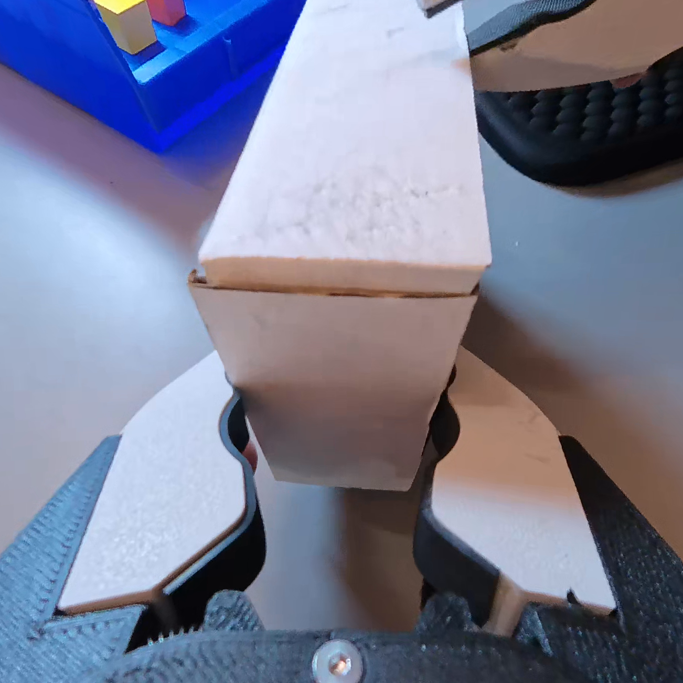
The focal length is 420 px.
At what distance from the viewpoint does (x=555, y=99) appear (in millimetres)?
287

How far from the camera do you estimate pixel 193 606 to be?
0.206 feet

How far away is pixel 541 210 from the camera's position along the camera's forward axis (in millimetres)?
266

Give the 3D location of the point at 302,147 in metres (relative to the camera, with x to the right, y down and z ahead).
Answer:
(-0.008, -0.040, 0.094)

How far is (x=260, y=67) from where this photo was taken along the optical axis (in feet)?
0.994

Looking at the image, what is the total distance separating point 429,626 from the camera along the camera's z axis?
5.4 centimetres

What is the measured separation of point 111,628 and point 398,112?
0.110 metres

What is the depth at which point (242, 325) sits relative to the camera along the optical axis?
8.7cm

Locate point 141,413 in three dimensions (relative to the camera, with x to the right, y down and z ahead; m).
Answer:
(-0.045, 0.017, 0.094)

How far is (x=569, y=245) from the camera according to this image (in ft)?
0.829

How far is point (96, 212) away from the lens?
25.2cm

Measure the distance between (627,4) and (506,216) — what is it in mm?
158

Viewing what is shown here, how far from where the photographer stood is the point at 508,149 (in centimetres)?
27.8

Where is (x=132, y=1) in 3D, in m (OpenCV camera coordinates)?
(-0.140, -0.225, 0.306)
